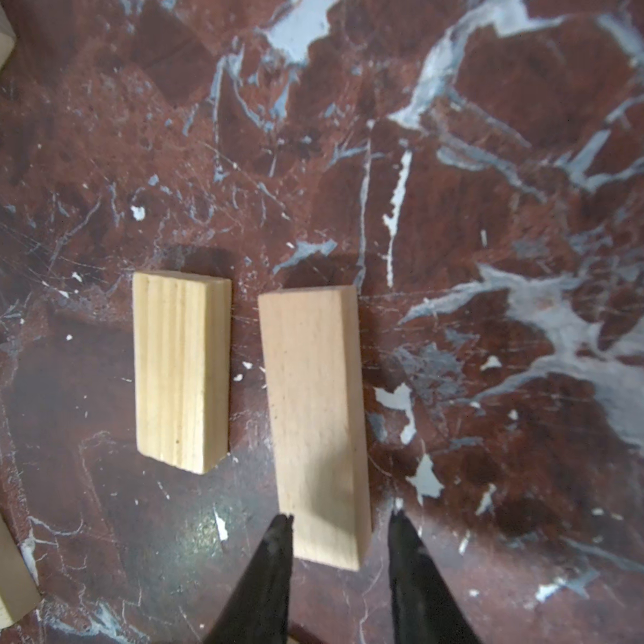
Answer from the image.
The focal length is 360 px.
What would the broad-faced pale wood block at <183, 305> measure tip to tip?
6.1 cm.
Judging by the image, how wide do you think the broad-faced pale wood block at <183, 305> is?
3.1 cm.
